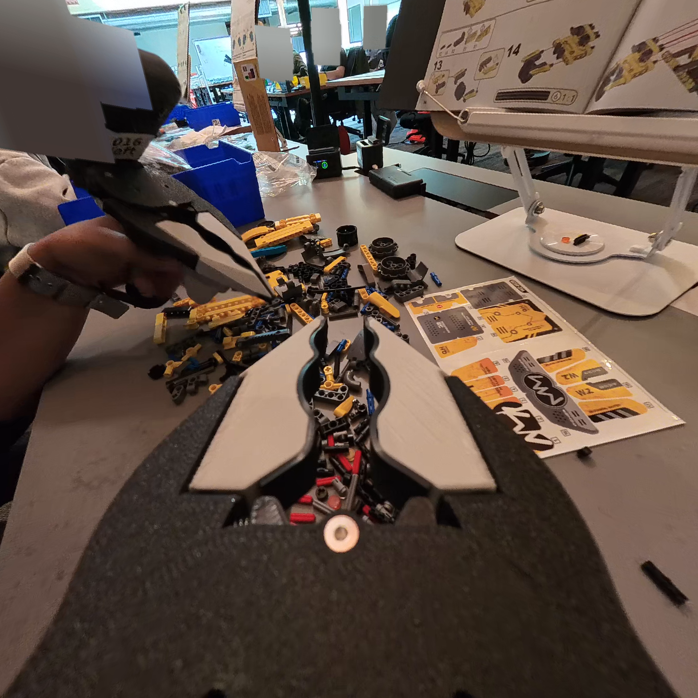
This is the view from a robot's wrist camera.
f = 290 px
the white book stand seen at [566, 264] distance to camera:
32 cm
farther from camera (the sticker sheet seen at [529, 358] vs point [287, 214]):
Point [287, 214]
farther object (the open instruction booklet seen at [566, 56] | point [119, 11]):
Point [119, 11]
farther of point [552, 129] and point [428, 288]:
Point [428, 288]
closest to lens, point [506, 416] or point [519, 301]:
Point [506, 416]
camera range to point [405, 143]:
364 cm
